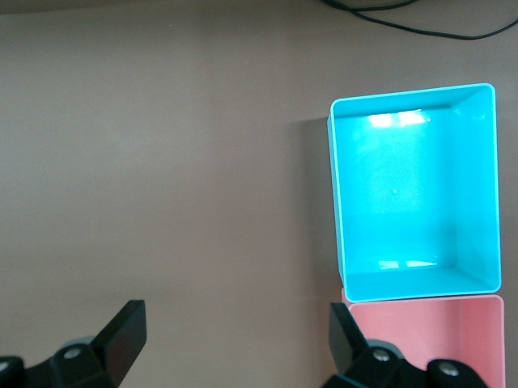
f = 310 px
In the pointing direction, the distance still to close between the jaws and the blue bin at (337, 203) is 32.8cm.
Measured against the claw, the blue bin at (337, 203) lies right.
